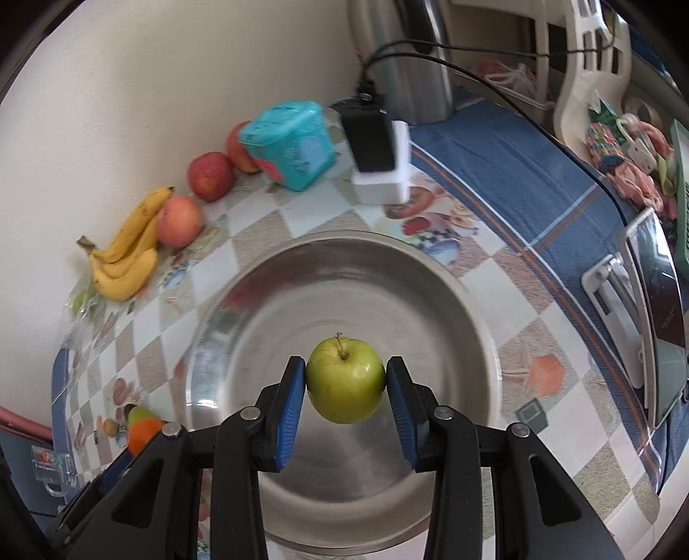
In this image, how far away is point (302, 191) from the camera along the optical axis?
29.1 cm

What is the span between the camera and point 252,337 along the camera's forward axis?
225mm

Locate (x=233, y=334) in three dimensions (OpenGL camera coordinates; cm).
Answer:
(-9.9, -3.5, -22.2)

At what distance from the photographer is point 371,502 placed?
0.141 m

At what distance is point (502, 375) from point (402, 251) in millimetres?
113

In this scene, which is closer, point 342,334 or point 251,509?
point 251,509

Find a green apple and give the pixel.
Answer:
(345,379)

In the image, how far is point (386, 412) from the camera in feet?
0.556

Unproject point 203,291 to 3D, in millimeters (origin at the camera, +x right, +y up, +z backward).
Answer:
(-158, 6, -270)

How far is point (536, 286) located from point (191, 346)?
0.295 metres

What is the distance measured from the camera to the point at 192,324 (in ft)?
0.842

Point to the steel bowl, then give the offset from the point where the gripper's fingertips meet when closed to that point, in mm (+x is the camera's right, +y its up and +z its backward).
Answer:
[302,276], offset (-36, 54, -95)

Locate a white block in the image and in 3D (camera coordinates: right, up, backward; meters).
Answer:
(382,189), at (0.036, 0.099, -0.230)

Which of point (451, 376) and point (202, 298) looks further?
point (202, 298)

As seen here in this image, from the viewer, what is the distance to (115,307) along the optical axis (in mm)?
346

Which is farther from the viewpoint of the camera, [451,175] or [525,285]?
[451,175]

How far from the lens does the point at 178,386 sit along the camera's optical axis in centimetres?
23.0

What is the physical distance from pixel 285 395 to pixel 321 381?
0.023 metres

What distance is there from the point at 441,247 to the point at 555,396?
0.151 metres

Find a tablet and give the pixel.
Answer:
(659,297)

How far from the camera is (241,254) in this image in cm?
27.3
